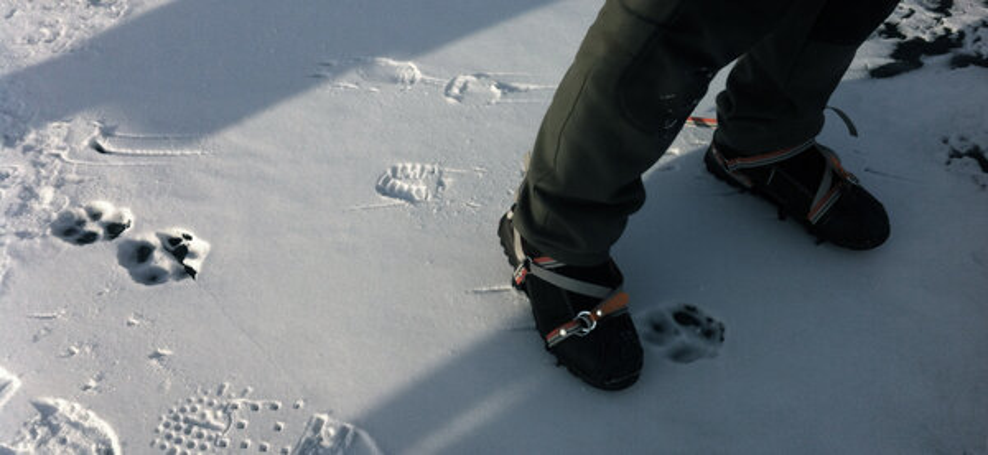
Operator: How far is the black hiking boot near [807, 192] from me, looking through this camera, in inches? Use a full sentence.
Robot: Relative to the camera, the black hiking boot near [807, 192] sits at a depth of 40.8in.
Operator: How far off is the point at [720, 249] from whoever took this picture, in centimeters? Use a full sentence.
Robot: Measured from the camera, the point at [720, 249] is 107.6cm away.
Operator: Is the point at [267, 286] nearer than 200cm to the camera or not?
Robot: Yes
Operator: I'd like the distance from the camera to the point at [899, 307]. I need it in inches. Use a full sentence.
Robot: The distance from the camera to the point at [899, 307] is 40.0in.
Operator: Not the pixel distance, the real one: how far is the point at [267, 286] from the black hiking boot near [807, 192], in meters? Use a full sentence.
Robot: The point at [267, 286] and the black hiking boot near [807, 192] are 0.778m apart.
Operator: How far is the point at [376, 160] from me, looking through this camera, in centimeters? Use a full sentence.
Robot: The point at [376, 160] has a depth from the camera of 117.4cm.
